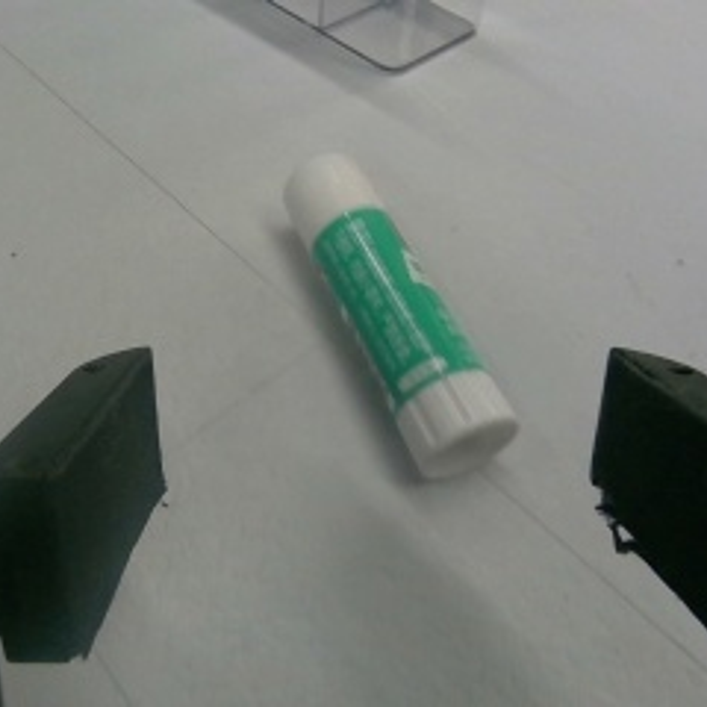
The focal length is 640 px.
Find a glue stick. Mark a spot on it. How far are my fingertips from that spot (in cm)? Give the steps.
Where the fingertips would meet: pixel (370, 390), depth ≈ 11.2 cm
Glue stick: pixel (443, 399), depth ≈ 14.4 cm
Forward = object depth - fingertip depth = 14.4 - 11.2 = 3.2 cm
Right of the fingertips ≈ 1.9 cm
Down from the fingertips ≈ 0.4 cm
Distance = √(forward² + right² + down²) = √(3.2² + 1.9² + 0.4²) = 3.7 cm
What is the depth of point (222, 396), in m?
0.17
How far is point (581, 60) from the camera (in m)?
0.27
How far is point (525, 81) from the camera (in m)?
0.26
